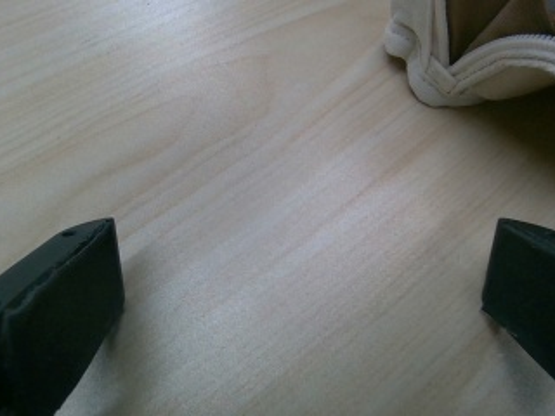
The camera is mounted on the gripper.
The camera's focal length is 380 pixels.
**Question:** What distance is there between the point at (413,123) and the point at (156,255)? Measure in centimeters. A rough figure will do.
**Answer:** 10

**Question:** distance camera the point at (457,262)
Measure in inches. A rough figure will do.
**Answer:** 5

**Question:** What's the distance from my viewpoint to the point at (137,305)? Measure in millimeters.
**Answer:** 105

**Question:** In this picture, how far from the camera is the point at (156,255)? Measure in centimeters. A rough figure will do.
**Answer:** 11

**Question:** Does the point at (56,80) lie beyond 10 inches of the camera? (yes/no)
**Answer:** No

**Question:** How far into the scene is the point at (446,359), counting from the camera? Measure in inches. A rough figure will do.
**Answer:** 4

